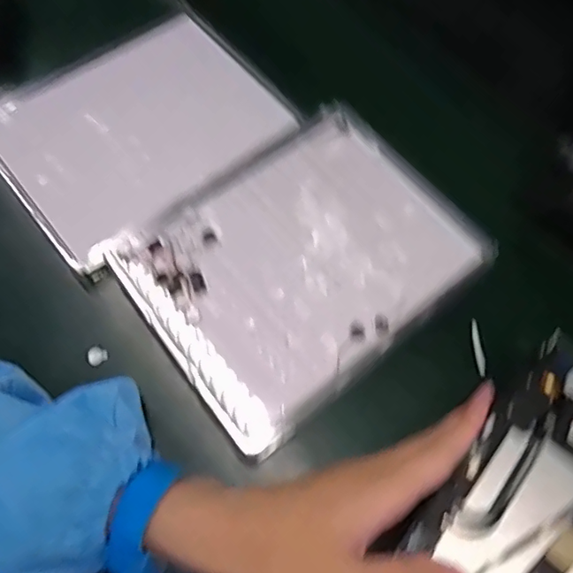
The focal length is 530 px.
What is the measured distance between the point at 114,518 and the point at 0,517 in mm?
55

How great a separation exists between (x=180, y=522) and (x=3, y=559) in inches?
3.34

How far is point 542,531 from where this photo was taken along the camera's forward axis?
0.893ft

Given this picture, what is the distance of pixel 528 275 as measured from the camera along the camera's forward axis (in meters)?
0.39

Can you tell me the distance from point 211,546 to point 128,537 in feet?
0.14

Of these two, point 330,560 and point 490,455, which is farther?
point 490,455

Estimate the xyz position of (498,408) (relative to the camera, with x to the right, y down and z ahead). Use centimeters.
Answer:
(12.0, 6.9, 30.0)

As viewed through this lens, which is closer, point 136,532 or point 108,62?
point 136,532

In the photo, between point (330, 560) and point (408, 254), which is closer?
point (330, 560)

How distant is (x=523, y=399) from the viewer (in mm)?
299

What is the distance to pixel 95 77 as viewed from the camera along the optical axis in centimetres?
43.0

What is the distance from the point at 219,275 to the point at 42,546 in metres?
0.18

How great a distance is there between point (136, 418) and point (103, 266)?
11.5 centimetres

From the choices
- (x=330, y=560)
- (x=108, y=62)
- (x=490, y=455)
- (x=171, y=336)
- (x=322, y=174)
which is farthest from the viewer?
(x=108, y=62)

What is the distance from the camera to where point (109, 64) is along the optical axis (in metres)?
0.43

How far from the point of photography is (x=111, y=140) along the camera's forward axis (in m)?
0.42

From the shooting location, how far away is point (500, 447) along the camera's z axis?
287 millimetres

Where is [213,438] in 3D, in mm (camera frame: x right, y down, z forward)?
(-47, 97, 344)

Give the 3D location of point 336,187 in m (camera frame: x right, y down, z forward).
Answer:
(0.036, -0.072, 0.382)

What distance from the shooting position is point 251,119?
1.499 ft

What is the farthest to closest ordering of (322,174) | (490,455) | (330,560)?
1. (322,174)
2. (490,455)
3. (330,560)

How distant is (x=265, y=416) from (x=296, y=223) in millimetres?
133

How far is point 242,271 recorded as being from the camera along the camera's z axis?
13.99 inches
